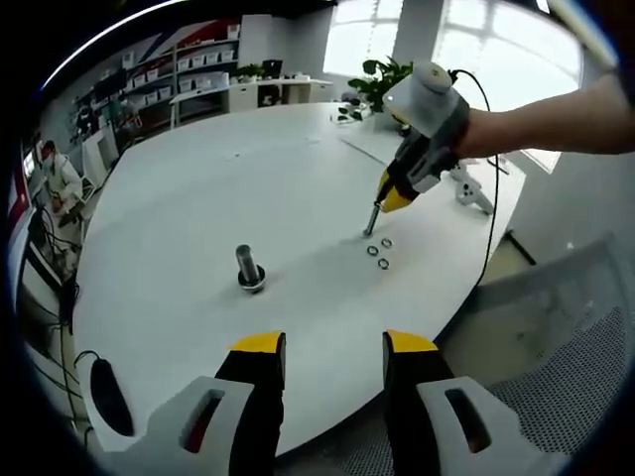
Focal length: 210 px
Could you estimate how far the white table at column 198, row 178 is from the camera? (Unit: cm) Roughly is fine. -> 42 cm.
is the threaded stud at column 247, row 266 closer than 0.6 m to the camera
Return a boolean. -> True
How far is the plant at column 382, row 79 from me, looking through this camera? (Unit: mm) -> 694 mm.
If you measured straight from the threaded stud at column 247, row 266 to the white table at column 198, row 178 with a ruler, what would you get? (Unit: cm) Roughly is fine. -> 34 cm.
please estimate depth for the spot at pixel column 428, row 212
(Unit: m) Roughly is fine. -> 0.42 m.
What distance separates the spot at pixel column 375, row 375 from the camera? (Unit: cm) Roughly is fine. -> 20 cm.
